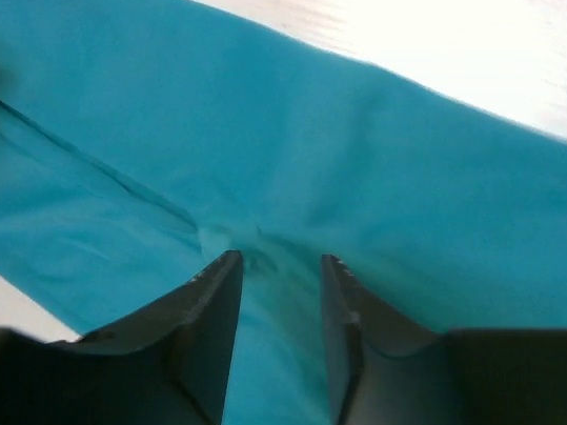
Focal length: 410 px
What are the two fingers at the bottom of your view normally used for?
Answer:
They are used for gripping and picking up objects.
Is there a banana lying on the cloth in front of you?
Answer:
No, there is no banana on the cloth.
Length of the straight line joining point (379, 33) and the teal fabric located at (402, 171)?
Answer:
roughly 0.069 m
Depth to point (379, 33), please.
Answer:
roughly 0.200 m
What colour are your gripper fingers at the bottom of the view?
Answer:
Black
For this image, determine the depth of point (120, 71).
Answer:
roughly 0.254 m
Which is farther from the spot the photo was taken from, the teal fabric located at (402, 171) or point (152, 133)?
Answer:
point (152, 133)
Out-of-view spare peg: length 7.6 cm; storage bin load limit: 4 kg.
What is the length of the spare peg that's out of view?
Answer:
7.6 cm
